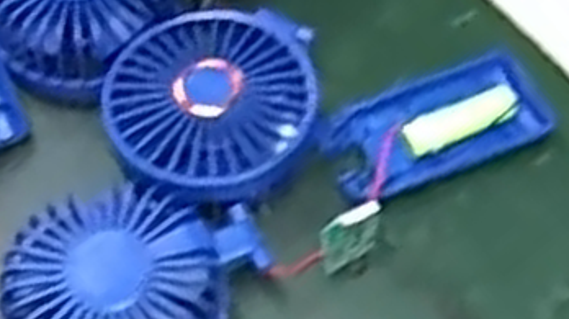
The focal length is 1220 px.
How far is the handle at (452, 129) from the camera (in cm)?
52.1
